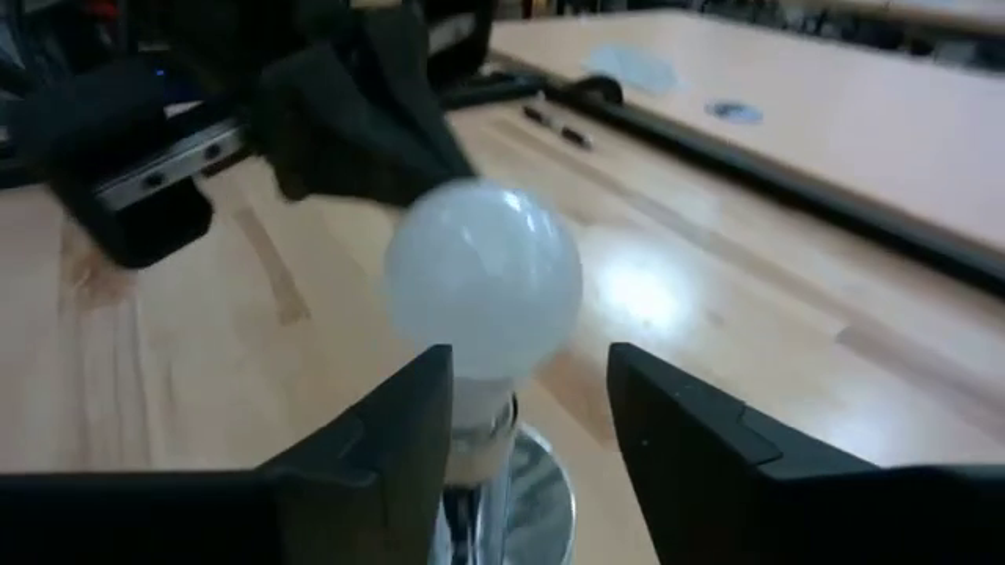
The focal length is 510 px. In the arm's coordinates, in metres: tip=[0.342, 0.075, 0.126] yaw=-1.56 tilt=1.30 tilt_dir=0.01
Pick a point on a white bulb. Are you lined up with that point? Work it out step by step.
White bulb: pixel (482, 269)
Spot straight below the gripper: below the picture
Error right in the picture ≈ -0.015 m
Error up in the picture ≈ 0.026 m
Picture right, in the arm's axes = (cos(yaw), sin(yaw)) = (cos(-1.56), sin(-1.56)) = (0.011, -1.000)
Picture up, in the arm's axes = (-sin(yaw), cos(yaw)) = (1.000, 0.011)
Move = error right * picture right + error up * picture up = -0.015 * (0.011, -1.000) + 0.026 * (1.000, 0.011) = (0.026, 0.015) m
Target = tip + move = (0.342, 0.075) + (0.026, 0.015) = (0.368, 0.090) m
Length of the move = sqrt(0.026^2 + 0.015^2) = 0.030 m
Lined up (within 0.02 m)? 0.030 >= 0.02, so no
